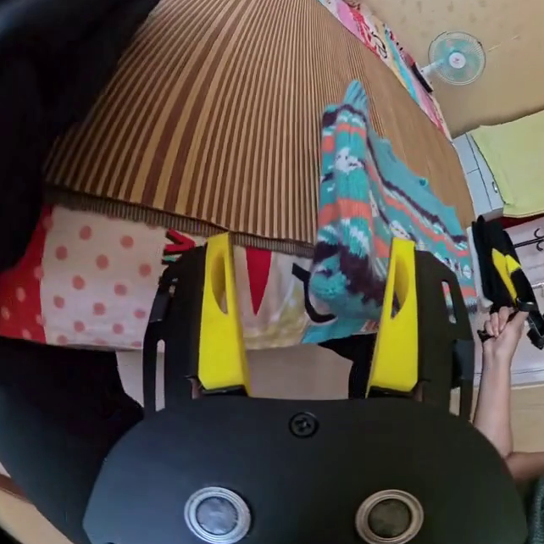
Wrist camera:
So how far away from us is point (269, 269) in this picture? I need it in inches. 10.4
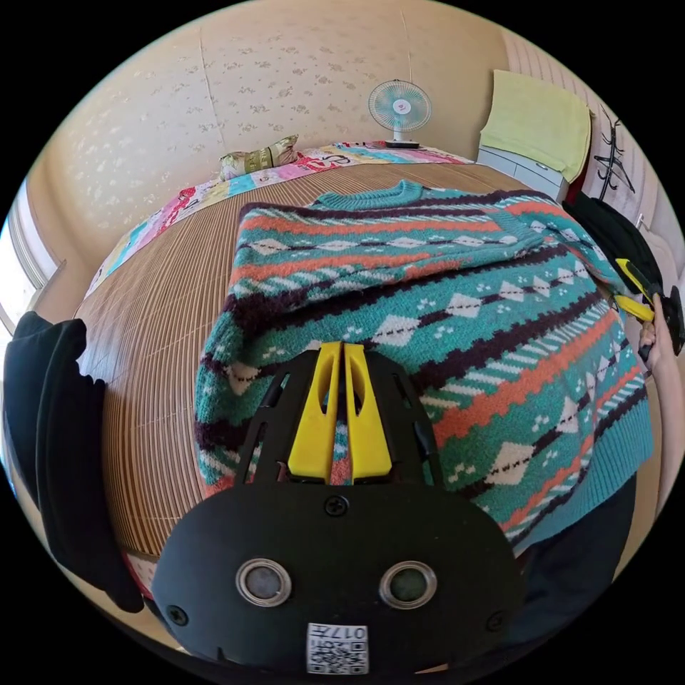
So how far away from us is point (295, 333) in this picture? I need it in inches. 7.1
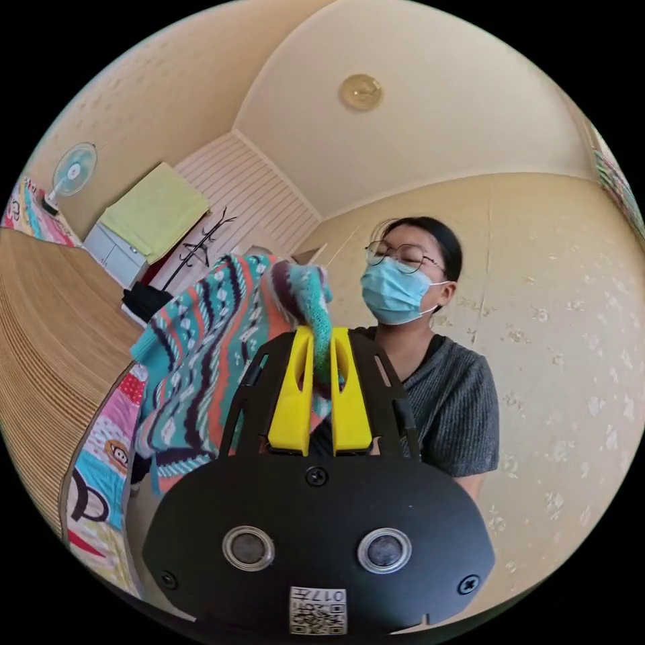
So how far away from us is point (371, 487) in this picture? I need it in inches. 1.7
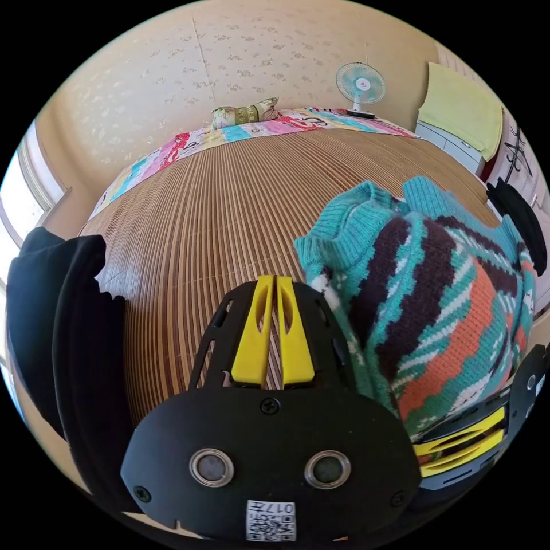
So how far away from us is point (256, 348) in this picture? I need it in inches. 2.9
